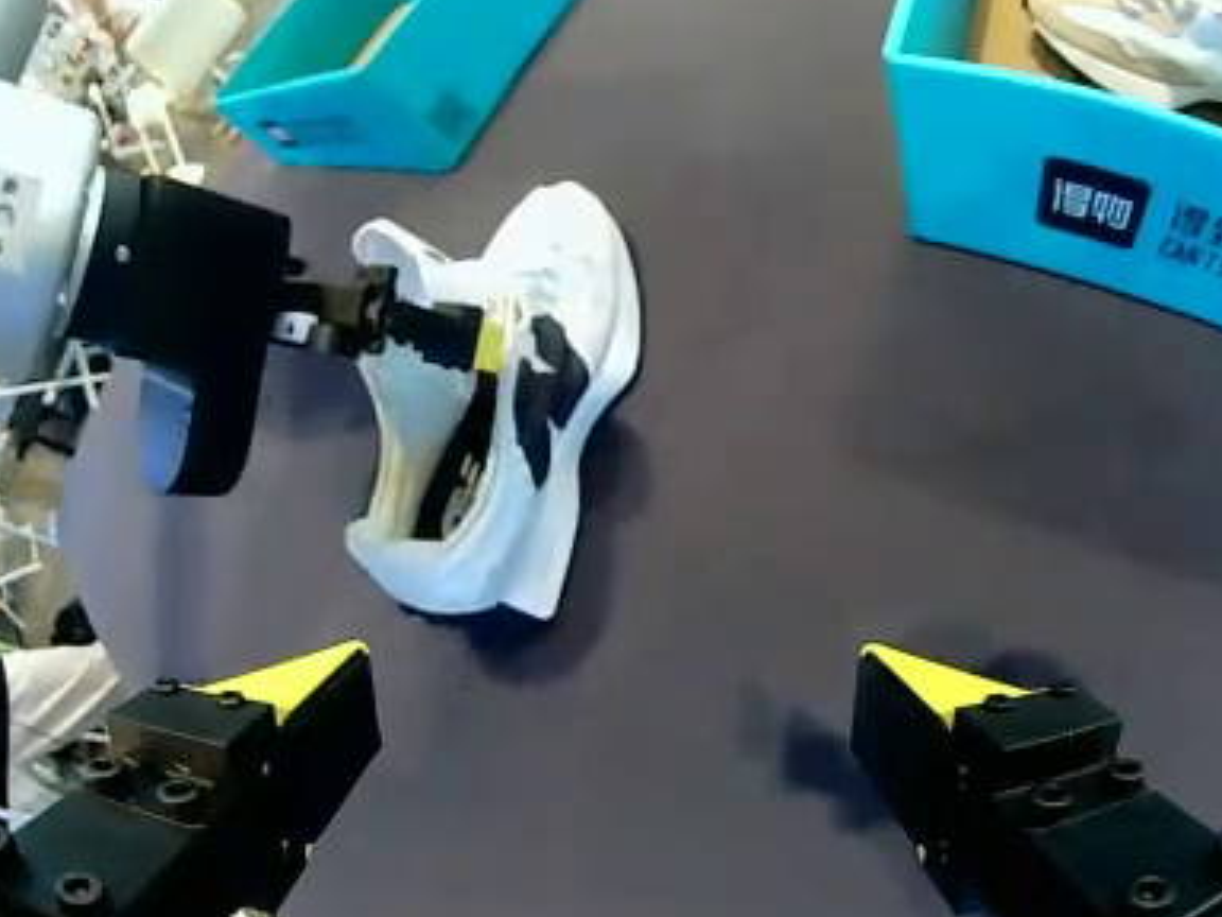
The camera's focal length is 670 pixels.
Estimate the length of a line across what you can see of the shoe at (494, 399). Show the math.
Real size ≈ 14.1 cm
Edges: (373, 397), (612, 402)
Size in the image = √((612 - 373)² + (402 - 397)²) = 239 px
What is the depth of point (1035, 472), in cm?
29.5
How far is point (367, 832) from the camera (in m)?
0.375
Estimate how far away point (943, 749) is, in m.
0.076
